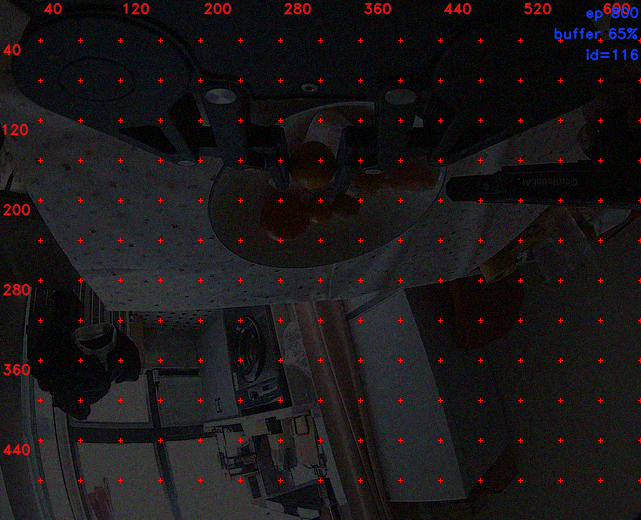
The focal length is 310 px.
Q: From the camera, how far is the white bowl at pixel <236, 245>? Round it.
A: About 0.27 m.
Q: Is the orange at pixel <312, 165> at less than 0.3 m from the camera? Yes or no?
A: Yes.
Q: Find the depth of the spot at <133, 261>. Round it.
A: About 0.30 m.
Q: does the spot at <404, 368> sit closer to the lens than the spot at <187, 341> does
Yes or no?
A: Yes.
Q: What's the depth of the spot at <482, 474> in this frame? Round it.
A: About 0.84 m.
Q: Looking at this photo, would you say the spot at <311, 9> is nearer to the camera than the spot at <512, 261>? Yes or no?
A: Yes.
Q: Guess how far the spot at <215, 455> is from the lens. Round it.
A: About 2.22 m.
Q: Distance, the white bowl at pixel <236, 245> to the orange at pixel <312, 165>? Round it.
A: About 0.17 m.
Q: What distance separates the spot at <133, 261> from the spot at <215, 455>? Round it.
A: About 2.70 m.
